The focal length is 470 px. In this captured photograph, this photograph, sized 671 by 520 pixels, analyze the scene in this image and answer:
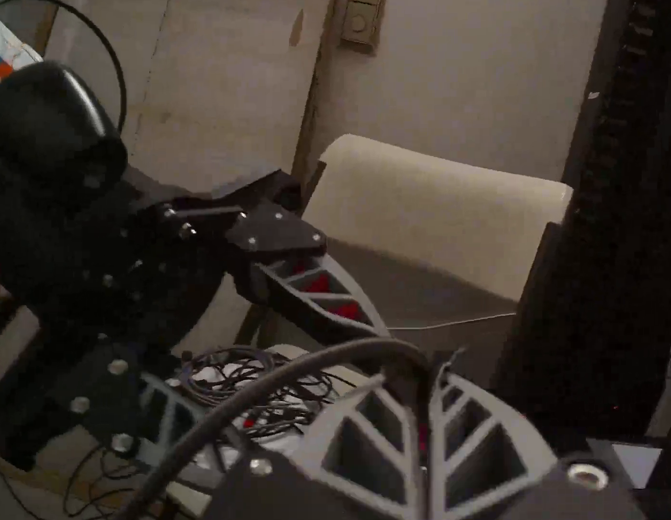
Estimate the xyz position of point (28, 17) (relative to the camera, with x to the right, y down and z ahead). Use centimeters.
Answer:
(-74.6, -56.6, 105.4)

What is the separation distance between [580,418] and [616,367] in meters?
0.16

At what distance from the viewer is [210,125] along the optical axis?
98.1 cm

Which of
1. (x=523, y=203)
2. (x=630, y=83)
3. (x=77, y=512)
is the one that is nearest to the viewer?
(x=523, y=203)

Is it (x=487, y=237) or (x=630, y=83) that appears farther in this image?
(x=630, y=83)

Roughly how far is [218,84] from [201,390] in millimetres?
618

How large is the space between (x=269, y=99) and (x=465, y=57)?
441 mm

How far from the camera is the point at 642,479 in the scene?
79.7cm

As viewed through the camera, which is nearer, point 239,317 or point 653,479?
point 653,479

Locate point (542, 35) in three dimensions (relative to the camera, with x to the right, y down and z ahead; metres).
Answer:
(0.450, -0.509, 0.948)

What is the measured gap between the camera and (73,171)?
0.446ft

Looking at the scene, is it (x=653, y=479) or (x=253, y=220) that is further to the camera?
(x=653, y=479)

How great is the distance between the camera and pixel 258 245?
180mm

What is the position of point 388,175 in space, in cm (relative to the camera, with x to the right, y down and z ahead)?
(9.3, -16.0, 86.2)

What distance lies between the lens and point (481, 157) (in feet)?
3.43

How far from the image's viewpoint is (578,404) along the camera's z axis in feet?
3.38

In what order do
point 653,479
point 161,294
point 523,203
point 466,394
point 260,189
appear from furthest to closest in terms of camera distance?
point 523,203
point 653,479
point 260,189
point 161,294
point 466,394

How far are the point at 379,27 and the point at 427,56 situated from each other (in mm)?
123

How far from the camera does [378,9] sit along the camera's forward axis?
973mm

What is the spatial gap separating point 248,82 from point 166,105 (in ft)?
0.60

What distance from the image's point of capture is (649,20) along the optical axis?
780 millimetres

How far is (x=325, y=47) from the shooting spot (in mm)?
957

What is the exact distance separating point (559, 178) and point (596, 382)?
1.650ft
